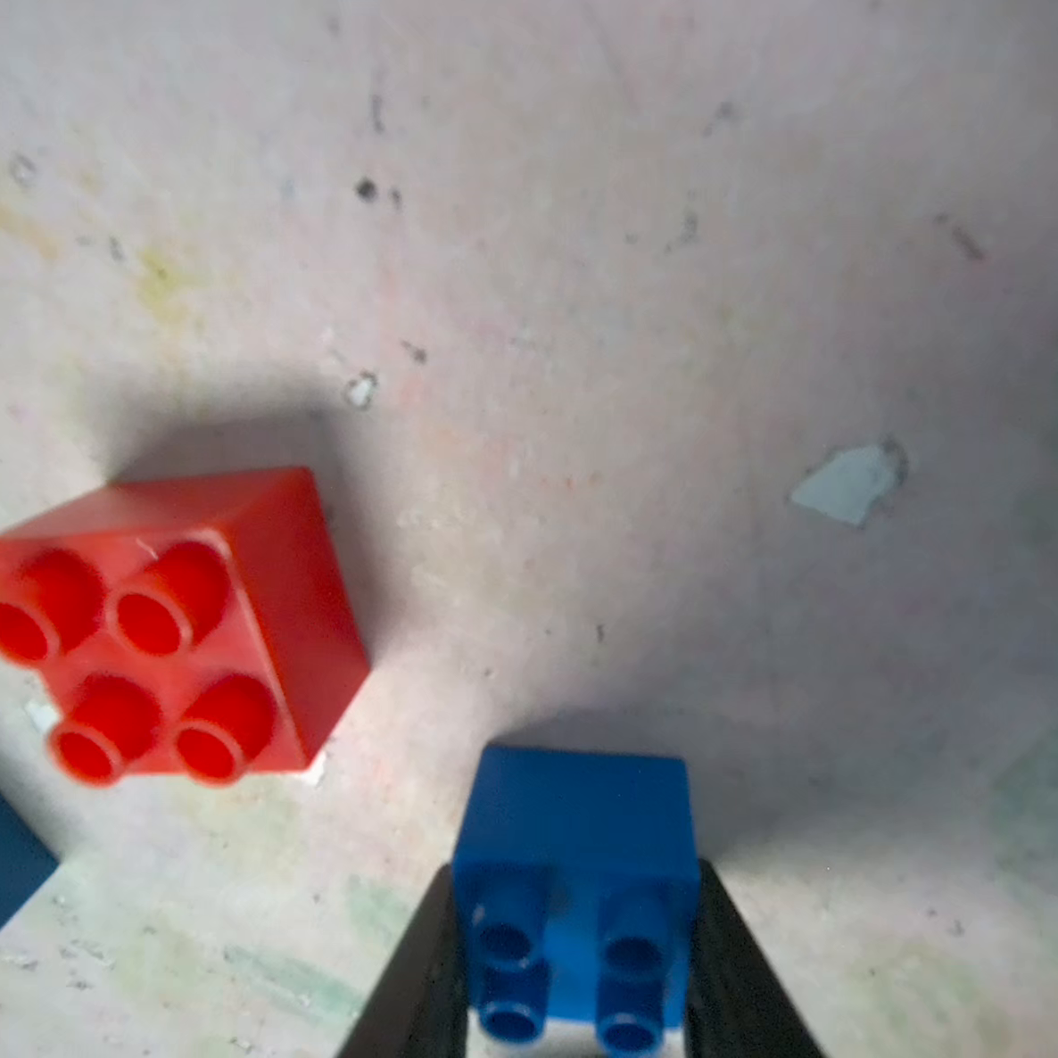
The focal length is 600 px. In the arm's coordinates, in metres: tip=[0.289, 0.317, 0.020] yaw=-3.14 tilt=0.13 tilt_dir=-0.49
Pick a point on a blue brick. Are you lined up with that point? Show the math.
Blue brick: at (576, 832)
Spot straight below the gripper: (563, 882)
Error right in the image: about 0.003 m
Error up in the image: about 0.019 m
Image right, in the arm's axes = (cos(yaw), sin(yaw)) = (cos(-3.14), sin(-3.14)) = (-1.000, -0.002)
Image up, in the arm's axes = (-sin(yaw), cos(yaw)) = (0.002, -1.000)
Move = error right * image right + error up * image up = 0.003 * (-1.000, -0.002) + 0.019 * (0.002, -1.000) = (-0.003, -0.019) m
New position = tip + move = (0.289, 0.317) + (-0.003, -0.019) = (0.286, 0.298) m
Length of the move = sqrt((-0.003)^2 + (-0.019)^2) = 0.019 m
Lined up (within 0.02 m)? 0.019 < 0.02, so yes
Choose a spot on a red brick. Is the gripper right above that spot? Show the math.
Red brick: at (176, 625)
Spot straight below the gripper: (563, 882)
Error right in the image: about -0.044 m
Error up in the image: about 0.048 m
Image right, in the arm's axes = (cos(yaw), sin(yaw)) = (cos(-3.14), sin(-3.14)) = (-1.000, -0.002)
Image up, in the arm's axes = (-sin(yaw), cos(yaw)) = (0.002, -1.000)
Move = error right * image right + error up * image up = -0.044 * (-1.000, -0.002) + 0.048 * (0.002, -1.000) = (0.044, -0.048) m
New position = tip + move = (0.289, 0.317) + (0.044, -0.048) = (0.333, 0.269) m
Length of the move = sqrt(0.044^2 + (-0.048)^2) = 0.065 m
Lined up (within 0.02 m)? 0.065 >= 0.02, so no
